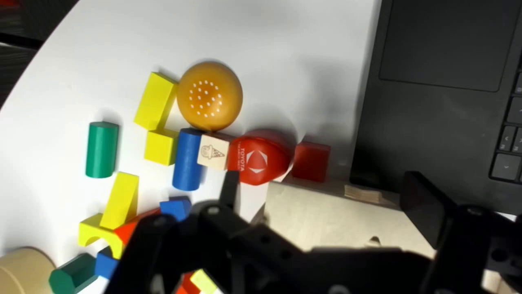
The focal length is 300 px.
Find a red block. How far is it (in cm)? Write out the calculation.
Position in the image: (312, 153)
Endpoints: (294, 158), (327, 164)
Apparent size = sqrt((327 - 294)**2 + (164 - 158)**2) = 34 px
Real size ~ 2.9 cm
Depth = focal length * real size / apparent size = 300 * 2.9 / 34 = 25.6 cm
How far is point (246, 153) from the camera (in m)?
0.263
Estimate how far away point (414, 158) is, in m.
0.259
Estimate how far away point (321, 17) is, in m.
0.269
